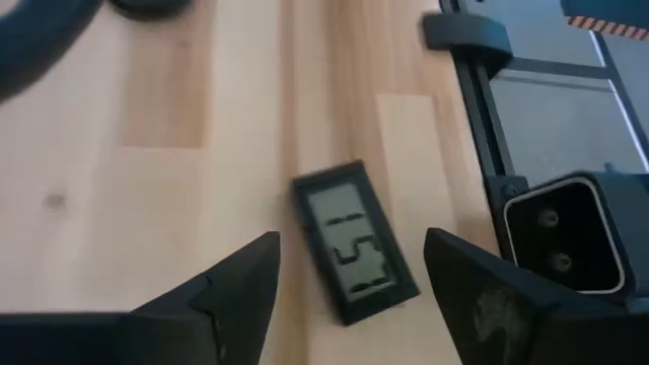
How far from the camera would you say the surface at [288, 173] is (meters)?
The surface at [288, 173] sits about 0.155 m away.
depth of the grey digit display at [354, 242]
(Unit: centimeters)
Close to 13.8 cm.
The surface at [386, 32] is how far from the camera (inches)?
That's 7.9 in.
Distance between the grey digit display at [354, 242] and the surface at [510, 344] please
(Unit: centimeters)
My estimate is 7.6 cm.
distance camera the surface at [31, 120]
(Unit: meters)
Close to 0.140 m.
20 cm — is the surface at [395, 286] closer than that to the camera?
yes
